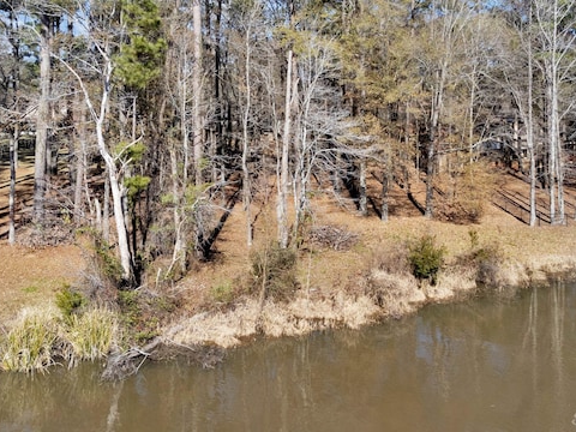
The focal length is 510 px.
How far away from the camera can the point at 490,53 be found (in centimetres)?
3283

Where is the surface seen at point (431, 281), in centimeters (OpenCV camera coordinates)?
(512, 233, 1782)

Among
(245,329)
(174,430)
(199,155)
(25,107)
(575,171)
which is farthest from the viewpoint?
(575,171)

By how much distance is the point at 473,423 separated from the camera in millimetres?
9574

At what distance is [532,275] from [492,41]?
15.8 m

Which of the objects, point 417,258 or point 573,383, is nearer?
point 573,383

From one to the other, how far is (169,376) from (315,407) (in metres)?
3.53

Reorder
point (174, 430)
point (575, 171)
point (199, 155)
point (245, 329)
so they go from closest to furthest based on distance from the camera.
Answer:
point (174, 430) → point (245, 329) → point (199, 155) → point (575, 171)

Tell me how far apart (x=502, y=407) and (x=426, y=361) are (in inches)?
102

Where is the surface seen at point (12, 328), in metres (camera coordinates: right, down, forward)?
(-6.29, 2.57, 11.86)

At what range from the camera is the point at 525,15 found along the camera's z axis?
107 ft

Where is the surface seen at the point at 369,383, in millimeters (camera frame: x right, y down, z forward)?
(1840, 3792, 11373)

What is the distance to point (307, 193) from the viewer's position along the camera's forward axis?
2195cm

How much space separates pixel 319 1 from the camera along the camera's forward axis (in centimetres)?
2194

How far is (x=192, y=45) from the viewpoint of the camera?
19120mm

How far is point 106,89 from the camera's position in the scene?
45.2 ft

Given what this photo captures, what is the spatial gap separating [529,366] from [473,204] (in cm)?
1535

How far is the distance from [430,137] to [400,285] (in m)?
12.1

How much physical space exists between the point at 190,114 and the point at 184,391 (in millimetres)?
12402

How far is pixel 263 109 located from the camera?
3116 cm

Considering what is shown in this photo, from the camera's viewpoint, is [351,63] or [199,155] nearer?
[199,155]

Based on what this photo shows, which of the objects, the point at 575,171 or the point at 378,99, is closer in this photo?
the point at 378,99

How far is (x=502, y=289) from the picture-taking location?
18.4m
